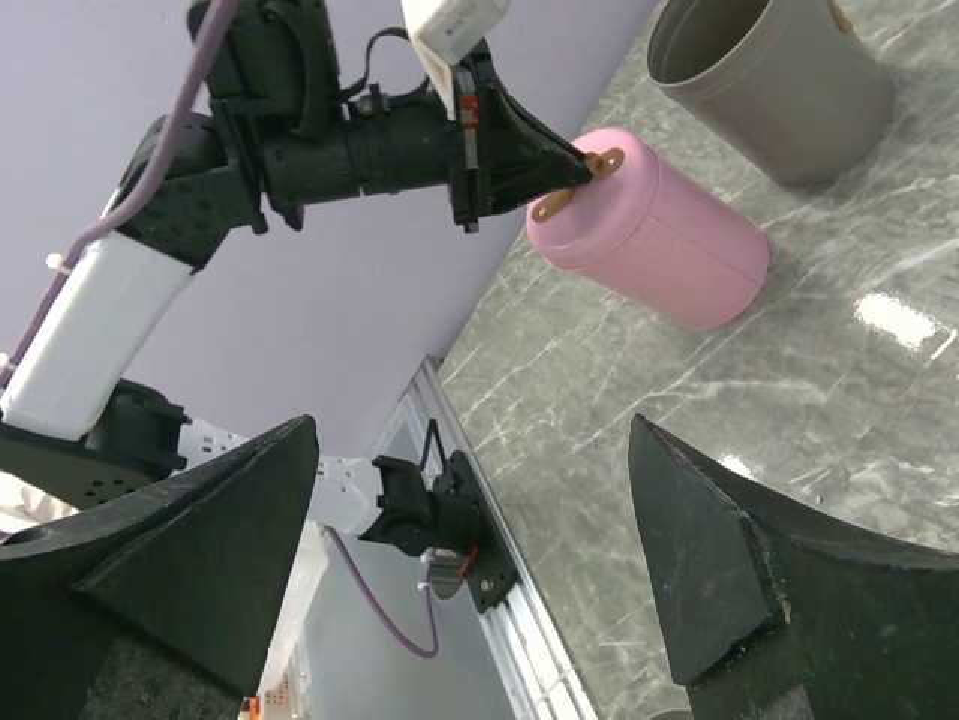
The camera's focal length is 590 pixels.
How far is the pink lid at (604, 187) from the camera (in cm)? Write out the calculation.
Physical span ≈ 10.3 cm
Opposite edges: (550, 262), (640, 140)
Apparent span = √((640 - 550)² + (262 - 140)²) = 152 px
Depth = focal length · physical span / apparent span = 590 · 10.3 / 152 = 40.0 cm
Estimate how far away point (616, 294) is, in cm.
61.2
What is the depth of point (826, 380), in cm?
41.4
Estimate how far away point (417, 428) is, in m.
0.866
